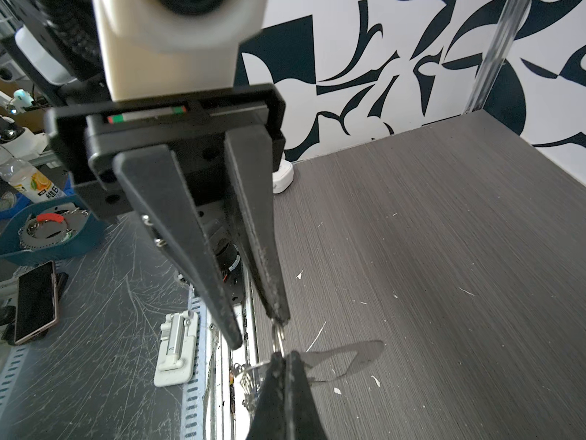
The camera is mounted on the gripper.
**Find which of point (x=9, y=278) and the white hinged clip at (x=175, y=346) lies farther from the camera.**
point (x=9, y=278)

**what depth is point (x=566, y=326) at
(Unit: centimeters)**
38.4

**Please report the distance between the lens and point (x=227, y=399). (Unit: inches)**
14.9

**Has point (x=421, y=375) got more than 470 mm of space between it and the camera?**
Nope.

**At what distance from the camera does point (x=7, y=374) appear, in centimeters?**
44.6

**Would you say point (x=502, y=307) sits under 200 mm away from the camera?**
Nope.

